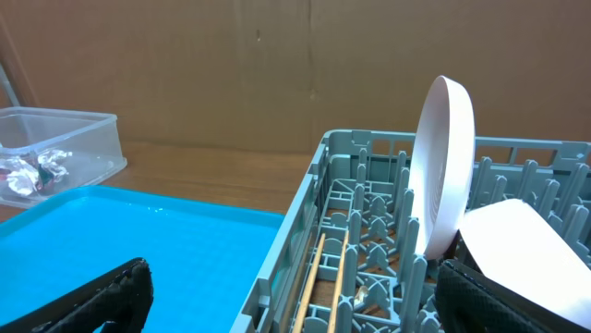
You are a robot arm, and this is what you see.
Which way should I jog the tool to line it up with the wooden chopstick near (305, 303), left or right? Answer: right
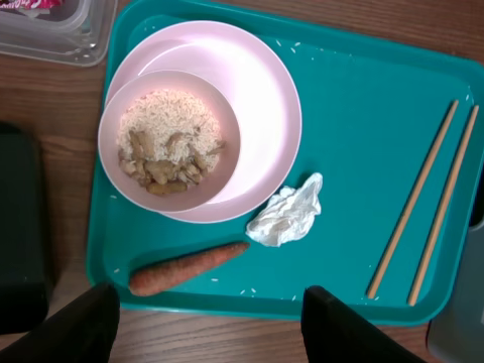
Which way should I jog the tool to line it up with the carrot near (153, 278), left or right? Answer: left
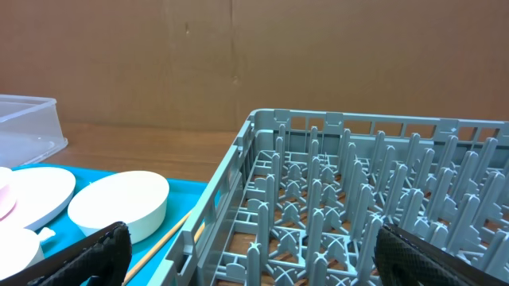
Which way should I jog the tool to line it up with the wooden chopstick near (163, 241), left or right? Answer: left
